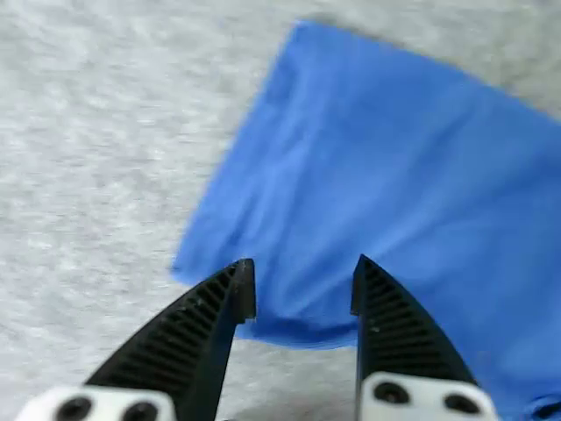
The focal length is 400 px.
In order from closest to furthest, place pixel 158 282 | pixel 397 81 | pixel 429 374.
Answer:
pixel 429 374 → pixel 397 81 → pixel 158 282

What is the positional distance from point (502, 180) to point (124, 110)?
0.173m

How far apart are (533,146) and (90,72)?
193 millimetres

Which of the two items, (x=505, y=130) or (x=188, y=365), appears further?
(x=505, y=130)

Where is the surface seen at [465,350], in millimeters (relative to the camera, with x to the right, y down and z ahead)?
(109, 80, 223)

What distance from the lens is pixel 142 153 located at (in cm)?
18.5

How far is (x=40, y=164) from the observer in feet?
0.615

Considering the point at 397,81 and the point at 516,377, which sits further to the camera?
the point at 516,377

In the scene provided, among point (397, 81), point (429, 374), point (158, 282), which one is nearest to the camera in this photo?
point (429, 374)

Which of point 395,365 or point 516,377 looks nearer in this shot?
point 395,365

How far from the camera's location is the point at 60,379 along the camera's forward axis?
0.250 meters

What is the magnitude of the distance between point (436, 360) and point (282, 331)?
0.426 feet

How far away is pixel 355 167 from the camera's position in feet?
0.587

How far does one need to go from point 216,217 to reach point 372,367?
11.9 cm

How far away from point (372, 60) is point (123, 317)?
18.6cm

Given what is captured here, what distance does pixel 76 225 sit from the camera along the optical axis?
7.94 inches

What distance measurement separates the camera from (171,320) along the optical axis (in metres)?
0.100

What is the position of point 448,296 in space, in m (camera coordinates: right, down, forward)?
(0.094, 0.047, 0.210)

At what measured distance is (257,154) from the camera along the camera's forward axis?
17.8 cm

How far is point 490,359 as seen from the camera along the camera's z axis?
22.3 cm

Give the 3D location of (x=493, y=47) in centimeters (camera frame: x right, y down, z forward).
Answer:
(9.1, -6.4, 16.2)

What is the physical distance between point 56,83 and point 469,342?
24.3cm

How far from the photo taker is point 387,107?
0.552ft
